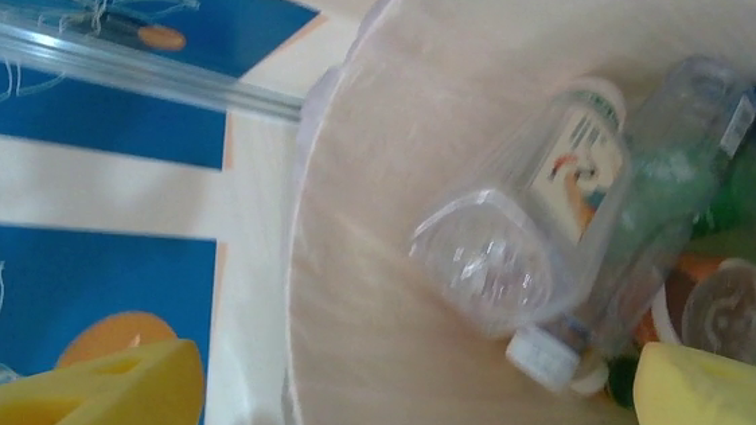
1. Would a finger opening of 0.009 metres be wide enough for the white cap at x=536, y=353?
No.
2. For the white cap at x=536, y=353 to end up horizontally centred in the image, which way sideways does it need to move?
left
